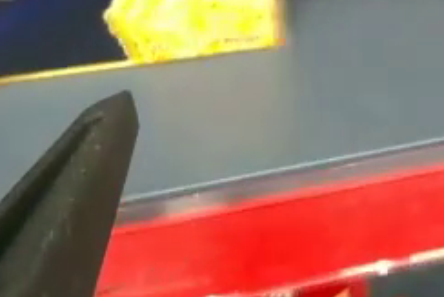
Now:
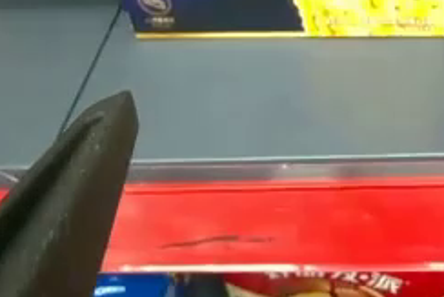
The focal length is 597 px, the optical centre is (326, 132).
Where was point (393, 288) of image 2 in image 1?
[288, 296]
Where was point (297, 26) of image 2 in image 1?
[120, 56]
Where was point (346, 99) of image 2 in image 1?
[180, 126]
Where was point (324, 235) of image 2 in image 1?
[176, 273]
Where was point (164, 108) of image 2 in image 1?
out of view
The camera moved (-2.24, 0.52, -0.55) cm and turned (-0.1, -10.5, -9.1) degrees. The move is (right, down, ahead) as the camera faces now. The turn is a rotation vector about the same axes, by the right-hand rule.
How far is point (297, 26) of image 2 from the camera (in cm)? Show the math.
Match in image 1: (120, 56)
Lens distortion: small
Without the rotation = (120, 56) rotated by (0.1, 10.5, 9.1) degrees = (250, 36)
Shift in x = 250 - 297 = -47 px
Pixels from centre = 250 - 326 = -76 px
Depth = (focal length * move right - pixels from centre * move ahead) / shift = (597 * (-2.24) - (-76) * (-0.55)) / (-47) = (-1337.28 - 41.8) / (-47) = -1379.08 / (-47) = 29.3 cm
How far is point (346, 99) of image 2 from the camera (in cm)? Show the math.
Match in image 1: (180, 126)
Lens distortion: small
Without the rotation = (180, 126) rotated by (0.1, 10.5, 9.1) degrees = (294, 111)
Shift in x = 294 - 346 = -52 px
Pixels from centre = 294 - 326 = -32 px
Depth = (focal length * move right - pixels from centre * move ahead) / shift = (597 * (-2.24) - (-32) * (-0.55)) / (-52) = (-1337.28 - 17.6) / (-52) = -1354.88 / (-52) = 26.1 cm
